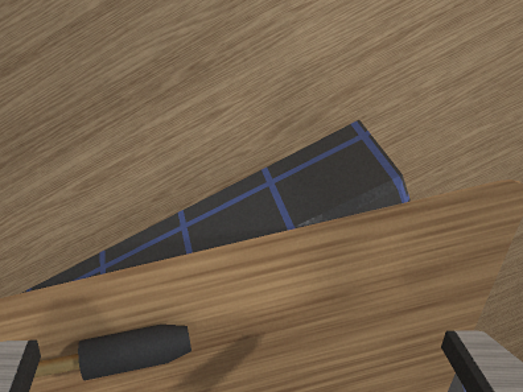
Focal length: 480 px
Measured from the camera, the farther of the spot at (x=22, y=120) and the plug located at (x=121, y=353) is the spot at (x=22, y=120).
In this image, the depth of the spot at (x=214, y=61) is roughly 1.08 m.
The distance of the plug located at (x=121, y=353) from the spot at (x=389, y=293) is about 0.08 m.
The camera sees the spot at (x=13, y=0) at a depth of 0.87 m.
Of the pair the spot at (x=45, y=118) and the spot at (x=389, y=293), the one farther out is the spot at (x=45, y=118).
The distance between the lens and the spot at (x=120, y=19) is 0.95 m.
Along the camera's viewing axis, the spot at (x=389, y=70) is 1.24 m out.
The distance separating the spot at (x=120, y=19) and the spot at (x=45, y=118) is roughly 0.30 m.
